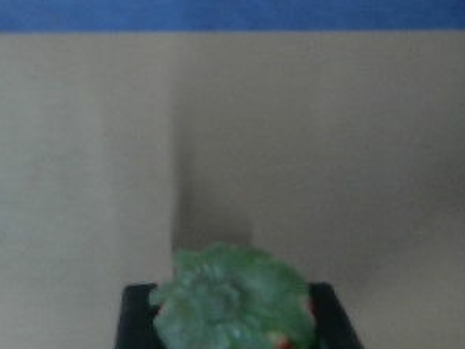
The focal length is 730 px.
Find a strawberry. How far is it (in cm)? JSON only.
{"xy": [235, 321], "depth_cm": 12.8}
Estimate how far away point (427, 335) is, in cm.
17.1
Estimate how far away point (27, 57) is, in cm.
15.7
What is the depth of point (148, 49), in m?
0.157
